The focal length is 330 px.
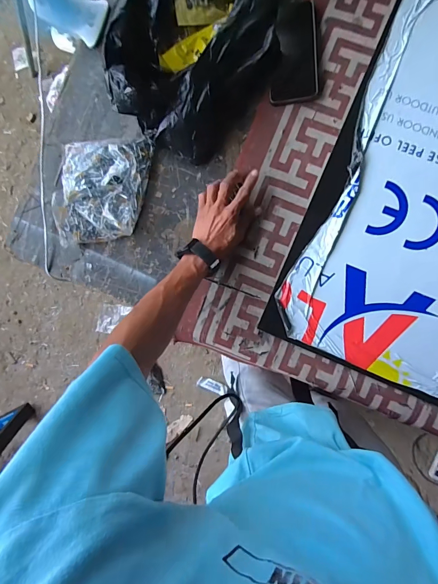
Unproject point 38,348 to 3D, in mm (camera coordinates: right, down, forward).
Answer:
(-780, 245, 1404)

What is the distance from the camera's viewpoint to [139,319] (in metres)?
0.384

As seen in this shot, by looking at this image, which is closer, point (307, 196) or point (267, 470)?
point (267, 470)

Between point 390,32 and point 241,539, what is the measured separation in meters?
0.717

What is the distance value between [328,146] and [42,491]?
1.902ft

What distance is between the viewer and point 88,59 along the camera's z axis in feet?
1.953

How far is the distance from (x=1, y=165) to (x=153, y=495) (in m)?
1.683

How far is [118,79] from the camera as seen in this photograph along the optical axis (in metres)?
0.479

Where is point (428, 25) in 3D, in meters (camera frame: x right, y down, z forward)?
(0.336, -0.427, 0.522)

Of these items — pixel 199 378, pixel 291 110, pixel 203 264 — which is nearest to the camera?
pixel 203 264

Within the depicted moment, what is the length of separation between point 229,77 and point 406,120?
292 mm

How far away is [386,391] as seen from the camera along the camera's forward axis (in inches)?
20.38

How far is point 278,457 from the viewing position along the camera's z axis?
399mm

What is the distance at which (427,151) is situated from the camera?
0.522 meters

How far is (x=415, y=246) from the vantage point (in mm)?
519

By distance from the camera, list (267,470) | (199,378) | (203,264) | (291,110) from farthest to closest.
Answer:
(199,378), (291,110), (203,264), (267,470)

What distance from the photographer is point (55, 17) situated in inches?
22.21

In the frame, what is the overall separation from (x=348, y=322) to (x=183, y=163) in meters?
0.391

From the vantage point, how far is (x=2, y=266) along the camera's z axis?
4.694 ft

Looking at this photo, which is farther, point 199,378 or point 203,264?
point 199,378

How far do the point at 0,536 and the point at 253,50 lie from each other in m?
0.636

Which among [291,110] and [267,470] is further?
[291,110]

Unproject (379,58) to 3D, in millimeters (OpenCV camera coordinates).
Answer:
(261, -381, 531)
